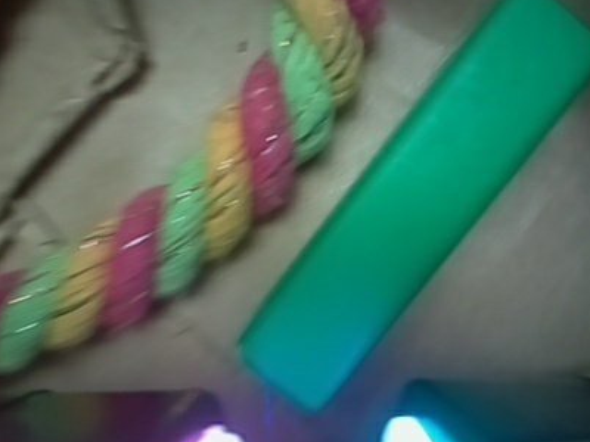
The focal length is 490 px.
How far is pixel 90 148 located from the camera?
0.095 metres

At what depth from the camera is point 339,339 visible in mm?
75

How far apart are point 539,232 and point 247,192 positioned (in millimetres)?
53

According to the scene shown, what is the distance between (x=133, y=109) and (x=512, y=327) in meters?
0.083

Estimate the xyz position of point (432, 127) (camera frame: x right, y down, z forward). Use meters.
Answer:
(0.021, -0.014, 0.074)

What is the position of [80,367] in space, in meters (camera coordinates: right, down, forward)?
(-0.043, 0.029, 0.095)

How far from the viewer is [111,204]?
9.5cm

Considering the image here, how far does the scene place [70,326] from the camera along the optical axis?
0.269 feet

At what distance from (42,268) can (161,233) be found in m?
0.022

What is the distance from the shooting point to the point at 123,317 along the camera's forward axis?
84 mm

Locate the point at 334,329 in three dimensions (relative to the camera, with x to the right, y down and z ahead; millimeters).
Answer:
(6, 17, 75)

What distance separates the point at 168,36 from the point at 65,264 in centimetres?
4.7

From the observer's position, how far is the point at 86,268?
0.265ft

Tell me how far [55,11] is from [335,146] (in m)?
0.061

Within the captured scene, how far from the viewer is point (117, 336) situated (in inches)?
3.73

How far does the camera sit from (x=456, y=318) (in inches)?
3.49

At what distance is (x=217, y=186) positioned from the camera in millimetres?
80

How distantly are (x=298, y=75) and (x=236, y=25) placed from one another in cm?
2.6
